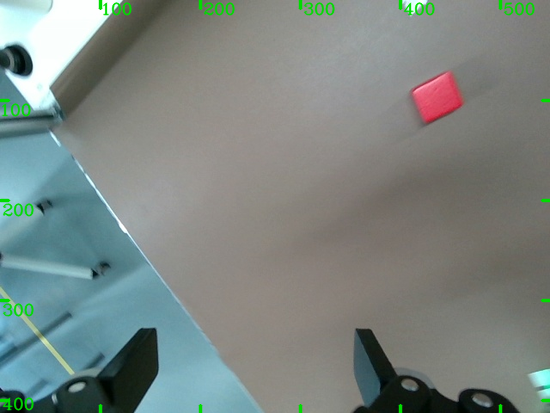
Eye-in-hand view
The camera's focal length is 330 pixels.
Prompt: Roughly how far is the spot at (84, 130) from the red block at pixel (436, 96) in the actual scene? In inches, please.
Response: 25.1 inches

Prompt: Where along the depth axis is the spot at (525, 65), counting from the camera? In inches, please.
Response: 17.2 inches

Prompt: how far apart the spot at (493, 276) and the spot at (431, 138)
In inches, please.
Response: 9.9 inches

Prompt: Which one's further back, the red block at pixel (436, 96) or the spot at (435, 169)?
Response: the spot at (435, 169)

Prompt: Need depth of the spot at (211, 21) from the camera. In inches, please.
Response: 20.7 inches

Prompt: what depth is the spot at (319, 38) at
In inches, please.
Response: 19.4 inches

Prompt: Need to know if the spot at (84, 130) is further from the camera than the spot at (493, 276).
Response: yes

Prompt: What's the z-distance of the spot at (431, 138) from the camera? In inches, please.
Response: 19.6 inches

